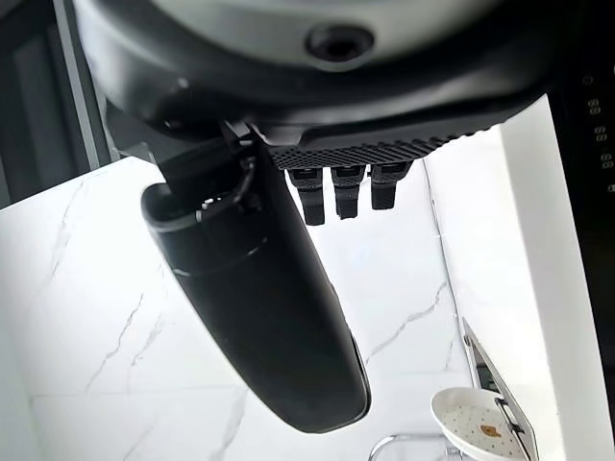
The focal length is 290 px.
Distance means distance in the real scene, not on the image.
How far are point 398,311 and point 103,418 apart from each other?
1112mm

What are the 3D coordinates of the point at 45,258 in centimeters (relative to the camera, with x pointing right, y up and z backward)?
(-99.6, -7.3, -110.6)

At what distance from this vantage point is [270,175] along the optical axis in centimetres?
6.0

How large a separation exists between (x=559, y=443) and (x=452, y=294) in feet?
1.701

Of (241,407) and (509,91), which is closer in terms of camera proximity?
(509,91)

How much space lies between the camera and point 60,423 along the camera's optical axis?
1.103 m

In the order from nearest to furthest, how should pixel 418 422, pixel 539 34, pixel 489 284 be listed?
pixel 539 34
pixel 489 284
pixel 418 422

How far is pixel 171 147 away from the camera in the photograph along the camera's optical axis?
0.054m

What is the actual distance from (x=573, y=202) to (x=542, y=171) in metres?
0.033

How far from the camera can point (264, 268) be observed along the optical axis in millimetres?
60

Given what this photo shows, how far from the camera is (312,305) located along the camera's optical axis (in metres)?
0.065

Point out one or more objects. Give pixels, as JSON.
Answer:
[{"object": "plate", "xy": [479, 423]}]

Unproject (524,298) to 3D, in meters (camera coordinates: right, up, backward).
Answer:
(0.201, -0.054, -0.267)

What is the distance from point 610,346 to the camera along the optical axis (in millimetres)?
220

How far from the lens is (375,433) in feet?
2.648

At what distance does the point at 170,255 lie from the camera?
5.7 centimetres

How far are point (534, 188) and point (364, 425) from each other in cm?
80.8

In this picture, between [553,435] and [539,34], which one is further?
[553,435]
